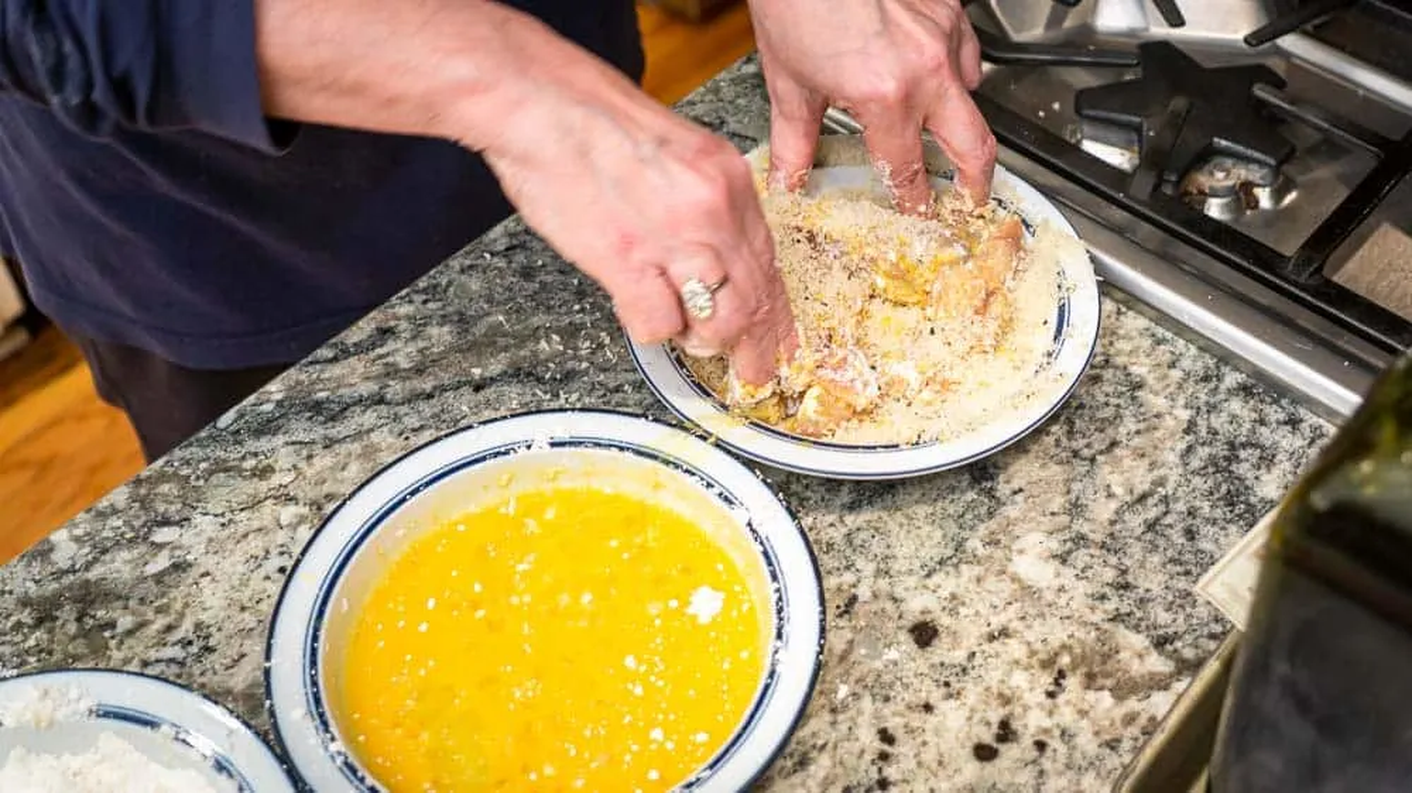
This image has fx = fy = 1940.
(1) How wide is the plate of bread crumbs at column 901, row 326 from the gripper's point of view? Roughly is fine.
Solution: 212 millimeters
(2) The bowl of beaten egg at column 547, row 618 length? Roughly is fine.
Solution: 233 millimeters
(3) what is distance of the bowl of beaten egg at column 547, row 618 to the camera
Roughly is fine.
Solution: 824 millimeters
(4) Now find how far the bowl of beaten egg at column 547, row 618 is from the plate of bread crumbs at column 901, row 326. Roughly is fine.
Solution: 231 millimeters
